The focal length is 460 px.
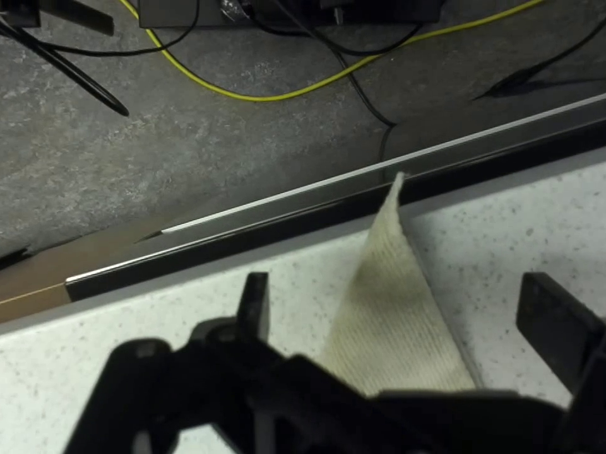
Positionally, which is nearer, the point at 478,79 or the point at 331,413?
the point at 331,413

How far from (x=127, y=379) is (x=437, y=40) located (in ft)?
3.57

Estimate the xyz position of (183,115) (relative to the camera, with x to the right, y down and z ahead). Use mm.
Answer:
(-288, -269, 1115)

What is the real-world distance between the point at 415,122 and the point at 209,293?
921 mm

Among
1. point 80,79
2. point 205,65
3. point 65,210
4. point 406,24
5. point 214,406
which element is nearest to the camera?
point 214,406

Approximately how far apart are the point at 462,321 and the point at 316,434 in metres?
0.13

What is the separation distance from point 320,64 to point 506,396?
1045 millimetres

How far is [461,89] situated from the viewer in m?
1.05

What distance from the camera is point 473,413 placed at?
0.298 feet

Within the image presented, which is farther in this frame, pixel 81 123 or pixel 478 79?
pixel 81 123

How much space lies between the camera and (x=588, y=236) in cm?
18.4

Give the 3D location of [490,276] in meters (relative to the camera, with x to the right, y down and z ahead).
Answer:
(0.077, 0.020, 0.191)

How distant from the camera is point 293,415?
8.5 cm

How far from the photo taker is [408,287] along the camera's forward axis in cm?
18.0

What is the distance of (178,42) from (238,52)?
14.0 cm

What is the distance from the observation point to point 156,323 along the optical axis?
0.21 m

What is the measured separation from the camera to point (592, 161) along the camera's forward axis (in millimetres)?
182

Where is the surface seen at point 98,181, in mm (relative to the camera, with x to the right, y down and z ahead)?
(-519, -116, 1177)

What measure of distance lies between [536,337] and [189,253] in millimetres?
188

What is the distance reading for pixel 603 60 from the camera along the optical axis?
1.01 m

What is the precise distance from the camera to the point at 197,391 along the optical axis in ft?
0.37

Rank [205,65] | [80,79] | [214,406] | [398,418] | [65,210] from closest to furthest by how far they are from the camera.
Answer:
[398,418] → [214,406] → [80,79] → [205,65] → [65,210]
